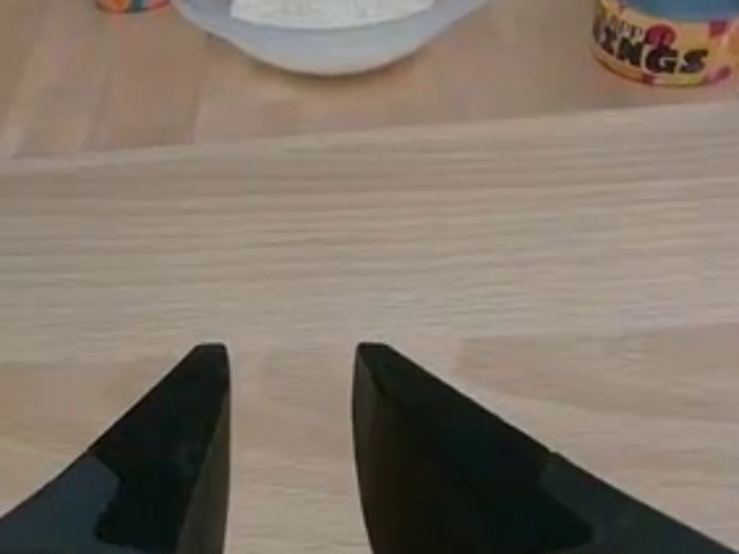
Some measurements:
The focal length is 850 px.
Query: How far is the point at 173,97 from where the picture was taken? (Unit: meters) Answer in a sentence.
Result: From where the picture was taken, the point at 173,97 is about 0.386 m away.
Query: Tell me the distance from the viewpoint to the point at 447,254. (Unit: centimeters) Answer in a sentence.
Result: Measured from the camera, the point at 447,254 is 26.0 cm away.
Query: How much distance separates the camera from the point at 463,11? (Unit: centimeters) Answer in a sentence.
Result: The depth of the point at 463,11 is 34.7 cm.
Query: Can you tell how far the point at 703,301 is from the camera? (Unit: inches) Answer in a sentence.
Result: Looking through the camera, the point at 703,301 is about 9.8 in away.
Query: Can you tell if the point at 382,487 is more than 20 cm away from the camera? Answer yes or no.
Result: no
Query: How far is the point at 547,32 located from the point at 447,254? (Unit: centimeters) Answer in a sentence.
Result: The 3D distance between the point at 547,32 and the point at 447,254 comes to 19.8 cm.
